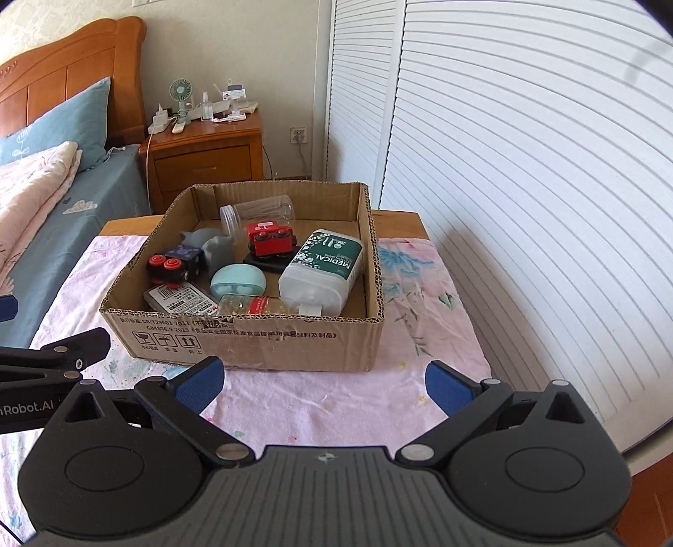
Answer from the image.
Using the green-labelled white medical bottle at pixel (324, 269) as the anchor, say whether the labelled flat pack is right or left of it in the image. Left
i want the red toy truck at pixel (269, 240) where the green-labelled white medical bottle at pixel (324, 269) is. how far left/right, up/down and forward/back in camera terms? Right 6.0cm, down 3.5cm, back 4.5cm
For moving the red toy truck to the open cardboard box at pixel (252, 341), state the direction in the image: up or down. Down
